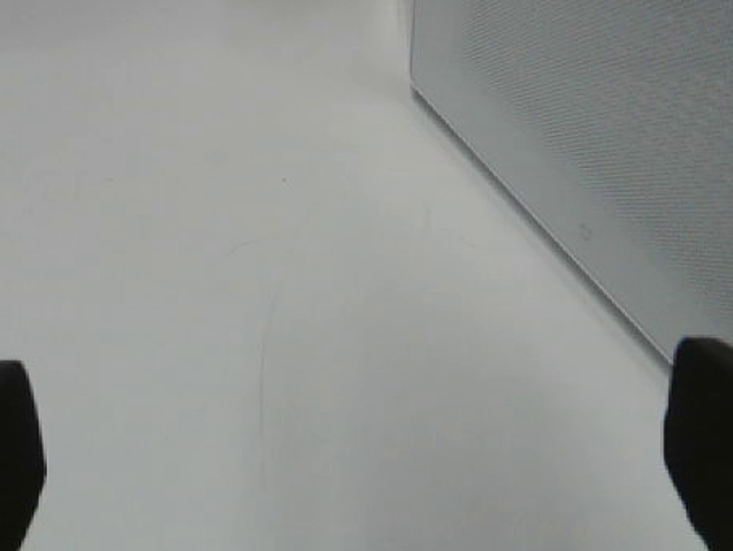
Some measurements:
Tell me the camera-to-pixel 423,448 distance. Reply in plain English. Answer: Somewhere near 15 inches.
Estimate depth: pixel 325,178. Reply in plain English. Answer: That's 20 inches.
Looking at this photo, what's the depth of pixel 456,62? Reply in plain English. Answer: Approximately 19 inches.
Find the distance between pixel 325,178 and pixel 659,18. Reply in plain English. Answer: Somewhere around 9 inches.
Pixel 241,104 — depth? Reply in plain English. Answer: Roughly 21 inches from the viewpoint.
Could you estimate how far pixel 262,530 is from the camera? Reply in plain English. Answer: The camera is 14 inches from pixel 262,530.
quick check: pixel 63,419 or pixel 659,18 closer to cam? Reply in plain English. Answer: Pixel 659,18 is in front.
